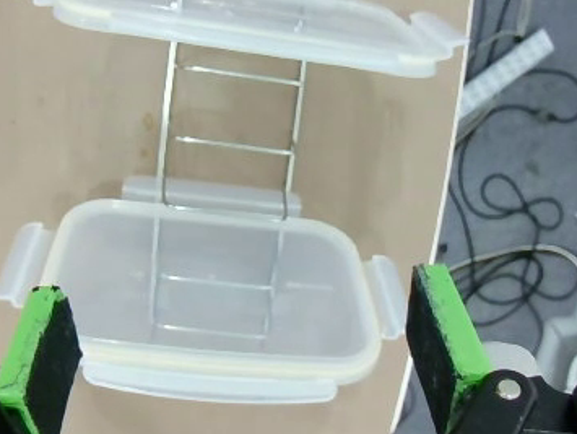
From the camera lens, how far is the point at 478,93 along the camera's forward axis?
1.338 meters

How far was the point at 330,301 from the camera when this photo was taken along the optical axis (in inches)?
13.52

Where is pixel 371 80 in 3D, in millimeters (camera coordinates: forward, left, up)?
(409, -59, 96)

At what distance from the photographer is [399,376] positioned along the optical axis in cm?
48.3

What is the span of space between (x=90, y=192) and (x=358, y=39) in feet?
0.768

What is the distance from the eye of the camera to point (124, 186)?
403 mm

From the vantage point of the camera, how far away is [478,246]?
1.494 metres

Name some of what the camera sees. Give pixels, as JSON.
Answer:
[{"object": "wire rack", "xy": [234, 147]}]

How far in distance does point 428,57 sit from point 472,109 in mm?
1173

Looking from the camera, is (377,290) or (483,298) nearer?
(377,290)

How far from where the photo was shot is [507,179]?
1.449 metres

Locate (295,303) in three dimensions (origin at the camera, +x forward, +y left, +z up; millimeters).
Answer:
(336, -4, -49)

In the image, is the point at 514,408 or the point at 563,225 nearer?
the point at 514,408

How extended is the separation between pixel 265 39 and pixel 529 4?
132.1 cm

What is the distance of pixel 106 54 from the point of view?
1.249ft

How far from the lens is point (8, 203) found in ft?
1.314

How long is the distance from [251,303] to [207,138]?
133 mm

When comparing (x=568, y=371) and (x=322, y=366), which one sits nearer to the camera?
(x=322, y=366)
